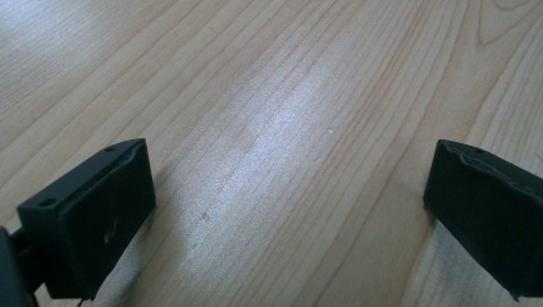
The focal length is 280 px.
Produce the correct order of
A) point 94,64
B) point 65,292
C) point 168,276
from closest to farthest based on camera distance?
point 65,292 < point 168,276 < point 94,64

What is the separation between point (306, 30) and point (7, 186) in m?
0.132

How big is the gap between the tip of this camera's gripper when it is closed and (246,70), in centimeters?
4.3

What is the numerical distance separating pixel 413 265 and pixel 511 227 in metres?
0.036

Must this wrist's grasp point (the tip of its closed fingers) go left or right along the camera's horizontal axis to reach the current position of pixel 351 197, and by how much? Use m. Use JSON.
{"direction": "right", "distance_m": 0.018}

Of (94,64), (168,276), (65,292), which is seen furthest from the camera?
(94,64)

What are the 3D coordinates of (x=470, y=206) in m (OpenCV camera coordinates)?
(0.051, 0.013, 0.070)

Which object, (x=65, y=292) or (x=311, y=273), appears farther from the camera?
(x=311, y=273)

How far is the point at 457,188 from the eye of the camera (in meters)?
0.074

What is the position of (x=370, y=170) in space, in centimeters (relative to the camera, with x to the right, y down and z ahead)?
(3.6, 0.6, 10.1)

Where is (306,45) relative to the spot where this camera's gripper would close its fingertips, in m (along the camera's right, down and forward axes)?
(0.006, -0.050, 0.012)

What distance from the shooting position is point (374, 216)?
0.311 feet

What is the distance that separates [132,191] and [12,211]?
0.054 m

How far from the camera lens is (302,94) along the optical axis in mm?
113

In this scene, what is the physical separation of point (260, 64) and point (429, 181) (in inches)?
3.09

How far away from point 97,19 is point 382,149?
138 mm

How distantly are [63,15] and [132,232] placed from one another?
11.6cm

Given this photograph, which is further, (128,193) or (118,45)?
(118,45)

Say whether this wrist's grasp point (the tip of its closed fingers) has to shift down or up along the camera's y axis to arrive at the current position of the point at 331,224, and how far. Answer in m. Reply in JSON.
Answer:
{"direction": "down", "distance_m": 0.022}

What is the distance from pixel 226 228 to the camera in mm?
93

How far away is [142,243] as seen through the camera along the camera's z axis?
0.091 m

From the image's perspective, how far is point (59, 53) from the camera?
4.71 inches

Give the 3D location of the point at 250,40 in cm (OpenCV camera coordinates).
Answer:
(-0.9, -5.1, 12.4)

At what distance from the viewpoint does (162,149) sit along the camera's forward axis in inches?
4.07

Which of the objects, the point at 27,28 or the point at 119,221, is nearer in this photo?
the point at 119,221

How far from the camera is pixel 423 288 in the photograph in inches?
3.39

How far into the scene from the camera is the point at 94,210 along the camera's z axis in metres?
0.062
